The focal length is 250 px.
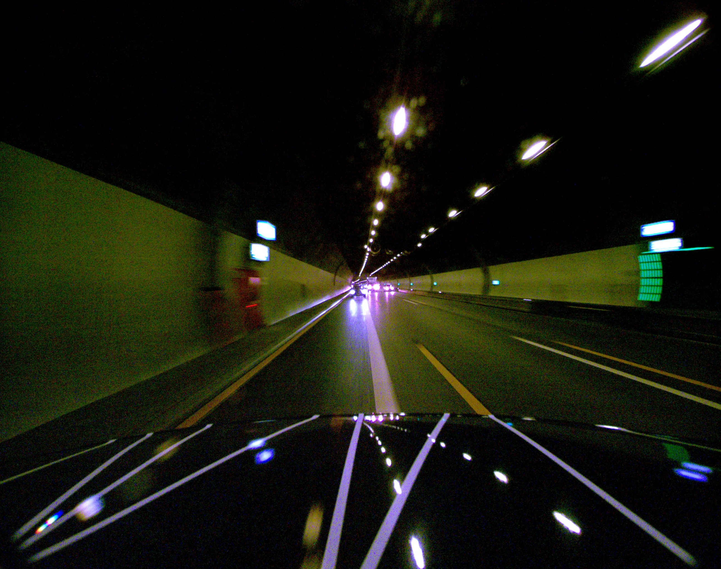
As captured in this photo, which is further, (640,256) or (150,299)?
(640,256)

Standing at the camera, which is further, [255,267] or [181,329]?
[255,267]

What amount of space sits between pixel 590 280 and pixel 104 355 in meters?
19.9

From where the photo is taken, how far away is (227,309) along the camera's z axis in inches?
274

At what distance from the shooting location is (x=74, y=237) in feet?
11.0

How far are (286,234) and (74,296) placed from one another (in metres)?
7.98

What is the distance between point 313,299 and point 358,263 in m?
43.1

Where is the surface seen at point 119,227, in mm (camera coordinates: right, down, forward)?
(-3747, -926, 3915)

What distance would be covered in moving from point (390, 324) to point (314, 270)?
33.3ft

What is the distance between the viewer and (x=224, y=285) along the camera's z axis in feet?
22.8

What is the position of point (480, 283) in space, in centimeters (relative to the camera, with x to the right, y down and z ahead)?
(1294, -42, 2767)

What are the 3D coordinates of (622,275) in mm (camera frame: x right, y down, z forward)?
(12954, -604, 12608)

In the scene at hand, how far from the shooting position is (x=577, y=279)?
1528 centimetres

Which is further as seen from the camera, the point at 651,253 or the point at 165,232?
the point at 651,253

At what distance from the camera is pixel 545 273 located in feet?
58.3

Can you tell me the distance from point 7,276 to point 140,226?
176 centimetres

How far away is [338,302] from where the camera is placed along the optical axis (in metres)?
23.4

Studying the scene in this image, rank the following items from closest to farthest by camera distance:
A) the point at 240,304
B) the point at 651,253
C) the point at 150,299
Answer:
the point at 150,299 < the point at 240,304 < the point at 651,253

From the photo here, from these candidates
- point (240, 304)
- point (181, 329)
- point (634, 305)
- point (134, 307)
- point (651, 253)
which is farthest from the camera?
point (634, 305)

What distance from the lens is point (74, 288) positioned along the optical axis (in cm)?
337

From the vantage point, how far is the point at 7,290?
8.95 feet

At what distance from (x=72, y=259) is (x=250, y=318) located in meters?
5.41

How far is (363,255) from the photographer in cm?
5032
